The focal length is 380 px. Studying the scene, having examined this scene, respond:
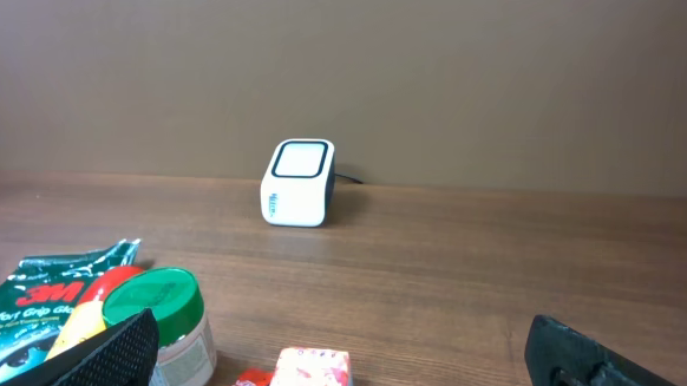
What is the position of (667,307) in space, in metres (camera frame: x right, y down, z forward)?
(0.304, 0.107, 0.357)

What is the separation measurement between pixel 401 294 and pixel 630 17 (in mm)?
448

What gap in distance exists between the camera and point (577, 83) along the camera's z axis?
0.516 metres

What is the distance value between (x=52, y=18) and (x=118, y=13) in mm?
127

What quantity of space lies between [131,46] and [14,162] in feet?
1.329

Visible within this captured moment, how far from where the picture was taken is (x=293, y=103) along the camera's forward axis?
1.996 ft

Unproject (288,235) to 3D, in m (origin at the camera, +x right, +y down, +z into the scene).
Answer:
(-0.072, 0.056, 0.504)

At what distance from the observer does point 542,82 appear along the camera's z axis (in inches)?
20.66

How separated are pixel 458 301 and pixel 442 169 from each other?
0.904 ft

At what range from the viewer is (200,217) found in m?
0.560

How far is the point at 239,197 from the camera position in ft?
2.011

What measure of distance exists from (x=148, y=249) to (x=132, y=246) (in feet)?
0.131

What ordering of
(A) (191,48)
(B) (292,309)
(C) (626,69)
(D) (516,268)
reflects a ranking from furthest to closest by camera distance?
(A) (191,48) > (C) (626,69) > (D) (516,268) > (B) (292,309)

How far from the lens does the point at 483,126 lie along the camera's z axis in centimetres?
56.6

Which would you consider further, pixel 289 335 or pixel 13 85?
pixel 13 85

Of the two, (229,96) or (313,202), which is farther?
(229,96)

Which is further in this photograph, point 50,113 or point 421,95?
point 50,113

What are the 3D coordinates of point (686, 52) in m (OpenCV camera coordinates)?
(0.431, -0.177, 0.478)

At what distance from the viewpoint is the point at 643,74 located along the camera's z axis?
49.7 centimetres

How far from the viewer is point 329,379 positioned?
0.271m

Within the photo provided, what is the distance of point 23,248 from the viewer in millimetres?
501

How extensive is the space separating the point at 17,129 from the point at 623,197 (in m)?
1.073

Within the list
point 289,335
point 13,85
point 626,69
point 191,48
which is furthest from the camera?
point 13,85
